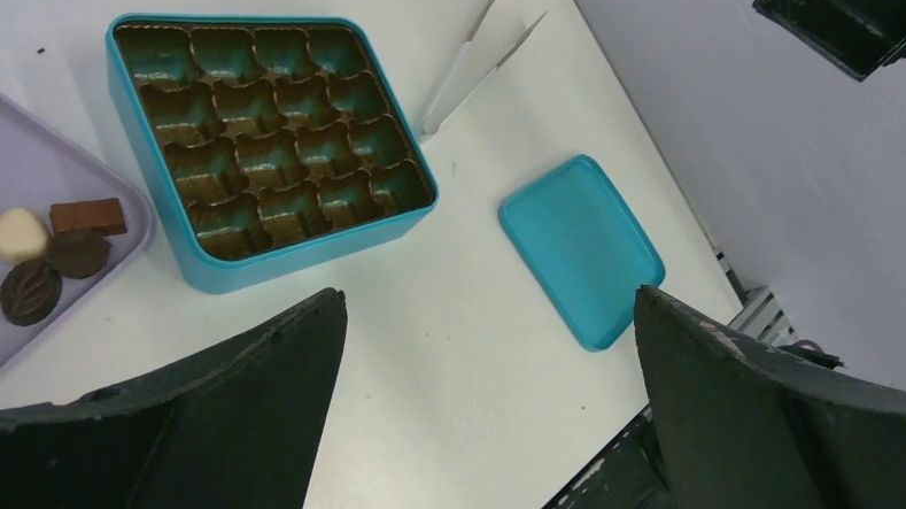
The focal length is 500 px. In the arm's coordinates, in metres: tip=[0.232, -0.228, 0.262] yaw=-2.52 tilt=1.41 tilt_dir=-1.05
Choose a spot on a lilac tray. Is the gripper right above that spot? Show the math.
Lilac tray: pixel (52, 172)
Spot straight below the gripper: (291, 412)
Gap right in the image ≈ -0.171 m
Gap up in the image ≈ 0.126 m
Image right, in the arm's axes = (cos(yaw), sin(yaw)) = (cos(-2.52), sin(-2.52)) = (-0.813, -0.582)
Image up, in the arm's axes = (-sin(yaw), cos(yaw)) = (0.582, -0.813)
Move = gap right × image right + gap up × image up = -0.171 × (-0.813, -0.582) + 0.126 × (0.582, -0.813) = (0.212, -0.003) m
New position = tip + move = (0.232, -0.228) + (0.212, -0.003) = (0.444, -0.231) m
Length of the move = √(0.212² + (-0.003)²) = 0.212 m
Lined up (within 0.02 m)? 0.212 ≥ 0.02, so no
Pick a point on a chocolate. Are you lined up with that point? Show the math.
Chocolate: pixel (31, 284)
Spot straight below the gripper: (291, 412)
Gap right in the image ≈ -0.153 m
Gap up in the image ≈ 0.051 m
Image right, in the arm's axes = (cos(yaw), sin(yaw)) = (cos(-2.52), sin(-2.52)) = (-0.813, -0.582)
Image up, in the arm's axes = (-sin(yaw), cos(yaw)) = (0.582, -0.813)
Move = gap right × image right + gap up × image up = -0.153 × (-0.813, -0.582) + 0.051 × (0.582, -0.813) = (0.154, 0.048) m
New position = tip + move = (0.232, -0.228) + (0.154, 0.048) = (0.386, -0.180) m
Length of the move = √(0.154² + 0.048²) = 0.161 m
Lined up (within 0.02 m)? 0.161 ≥ 0.02, so no
